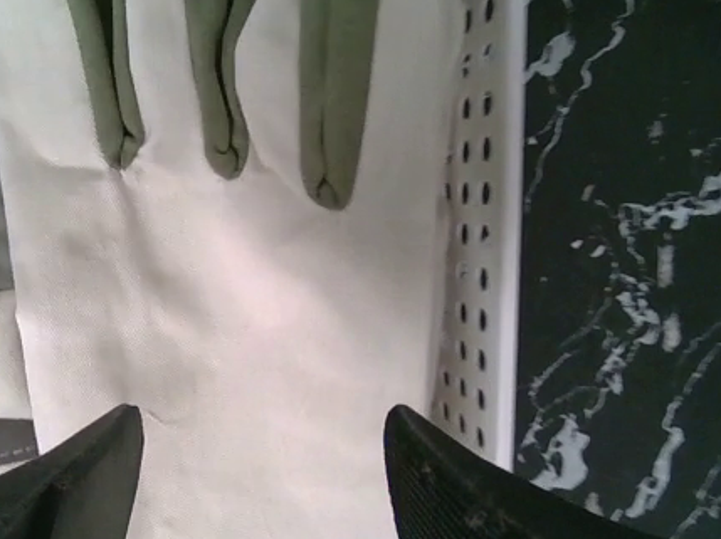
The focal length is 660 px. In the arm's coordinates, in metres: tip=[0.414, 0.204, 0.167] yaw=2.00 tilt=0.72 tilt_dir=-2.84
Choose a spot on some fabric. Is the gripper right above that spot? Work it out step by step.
Fabric: at (261, 318)
Going straight down, the gripper lands at: (243, 357)
Offset right in the image ≈ 0.006 m
Offset up in the image ≈ 0.013 m
Image right, in the arm's axes = (cos(yaw), sin(yaw)) = (cos(2.00), sin(2.00)) = (-0.416, 0.909)
Image up, in the arm's axes = (-sin(yaw), cos(yaw)) = (-0.909, -0.416)
Move = offset right × image right + offset up × image up = 0.006 × (-0.416, 0.909) + 0.013 × (-0.909, -0.416) = (-0.014, 0.000) m
New position = tip + move = (0.414, 0.204) + (-0.014, 0.000) = (0.400, 0.204) m
Distance to move = √((-0.014)² + 0.000²) = 0.014 m
Lined up (within 0.02 m)? 0.014 < 0.02, so yes
